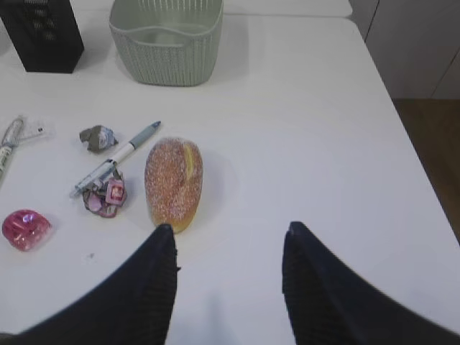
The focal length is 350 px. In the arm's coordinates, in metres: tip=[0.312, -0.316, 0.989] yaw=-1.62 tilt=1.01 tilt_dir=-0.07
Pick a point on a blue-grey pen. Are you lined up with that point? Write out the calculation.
Blue-grey pen: at (108, 167)
Going straight down, the gripper lands at: (214, 333)
Gap right in the picture ≈ -0.128 m
Gap up in the picture ≈ 0.183 m
Picture right, in the arm's axes = (cos(yaw), sin(yaw)) = (cos(-1.62), sin(-1.62)) = (-0.049, -0.999)
Picture up, in the arm's axes = (-sin(yaw), cos(yaw)) = (0.999, -0.049)
Move = gap right * picture right + gap up * picture up = -0.128 * (-0.049, -0.999) + 0.183 * (0.999, -0.049) = (0.189, 0.119) m
Target = tip + move = (0.312, -0.316) + (0.189, 0.119) = (0.501, -0.197) m
Length of the move = sqrt(0.189^2 + 0.119^2) = 0.223 m
Lined up (within 0.02 m)? 0.223 >= 0.02, so no
